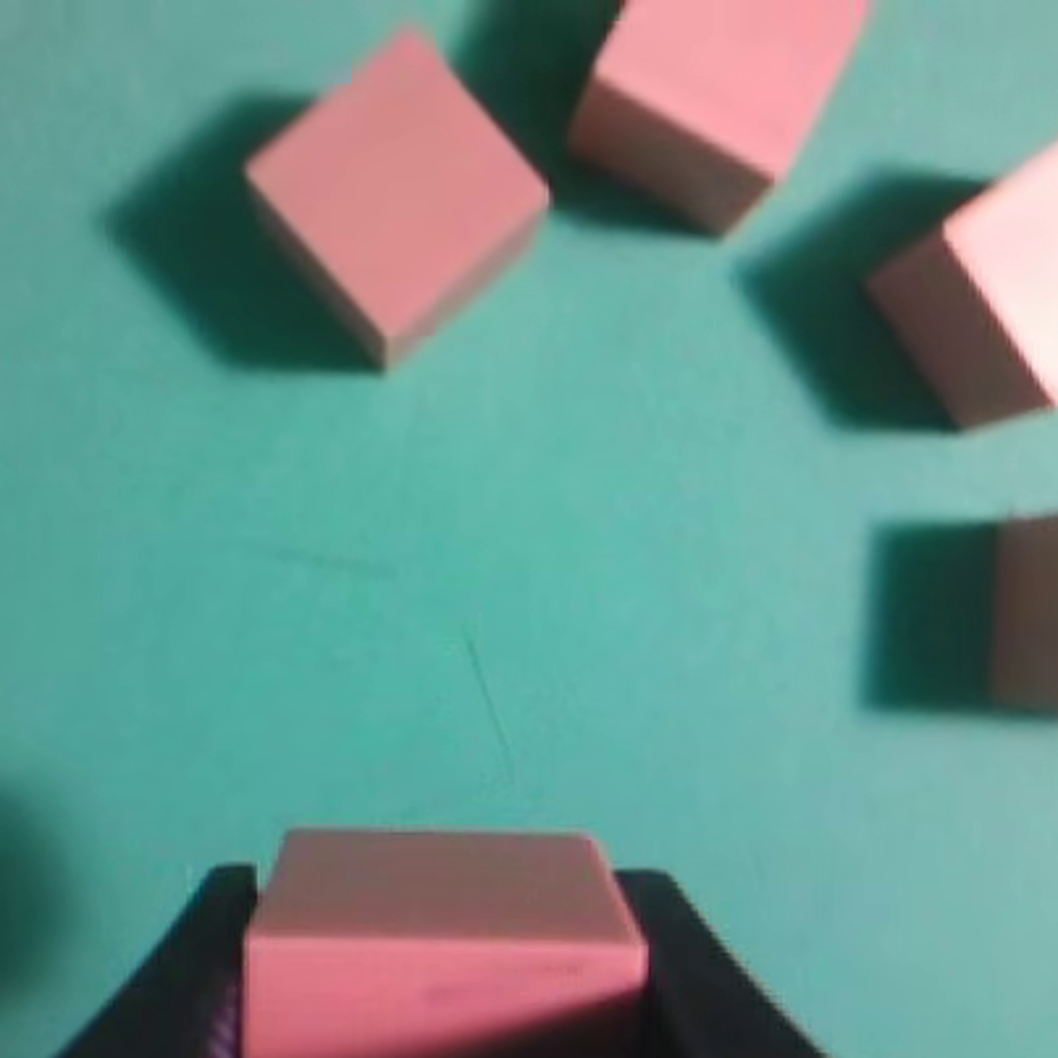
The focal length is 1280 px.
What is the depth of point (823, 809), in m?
0.207
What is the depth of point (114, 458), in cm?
20.2
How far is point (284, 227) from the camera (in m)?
0.180
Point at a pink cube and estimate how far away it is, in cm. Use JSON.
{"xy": [444, 985], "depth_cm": 9.6}
